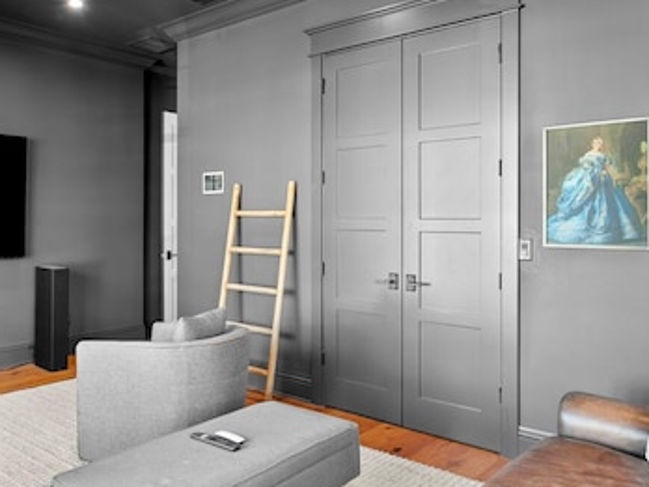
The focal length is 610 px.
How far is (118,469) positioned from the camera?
6.89ft

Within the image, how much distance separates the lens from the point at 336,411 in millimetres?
4283

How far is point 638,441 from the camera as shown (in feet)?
7.57

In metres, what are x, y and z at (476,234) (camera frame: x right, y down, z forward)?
(0.87, -0.06, 3.58)

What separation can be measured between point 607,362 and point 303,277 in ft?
6.83

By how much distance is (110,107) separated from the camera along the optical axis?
5.93m

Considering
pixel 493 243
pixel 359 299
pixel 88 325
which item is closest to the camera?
pixel 493 243

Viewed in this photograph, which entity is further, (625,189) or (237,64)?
(237,64)

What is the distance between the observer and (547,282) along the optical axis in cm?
334

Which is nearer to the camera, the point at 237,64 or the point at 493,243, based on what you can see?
the point at 493,243

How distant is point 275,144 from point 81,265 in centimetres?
249

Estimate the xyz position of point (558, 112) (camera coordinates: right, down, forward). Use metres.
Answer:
(1.23, -0.69, 3.25)

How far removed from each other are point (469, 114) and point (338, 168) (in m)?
1.01

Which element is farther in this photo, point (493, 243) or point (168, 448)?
point (493, 243)

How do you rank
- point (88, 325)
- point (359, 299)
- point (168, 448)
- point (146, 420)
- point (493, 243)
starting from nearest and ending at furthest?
point (168, 448)
point (146, 420)
point (493, 243)
point (359, 299)
point (88, 325)

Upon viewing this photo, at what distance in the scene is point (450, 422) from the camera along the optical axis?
3.75 meters

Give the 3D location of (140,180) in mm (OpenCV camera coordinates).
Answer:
(-1915, -663, 6187)

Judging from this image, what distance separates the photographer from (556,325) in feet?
10.9

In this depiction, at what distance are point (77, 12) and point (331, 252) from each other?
2.89m

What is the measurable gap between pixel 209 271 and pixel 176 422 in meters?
2.27

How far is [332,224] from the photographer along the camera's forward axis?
4.27 metres

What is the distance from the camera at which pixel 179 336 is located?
9.92 ft

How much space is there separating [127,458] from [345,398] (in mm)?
2241
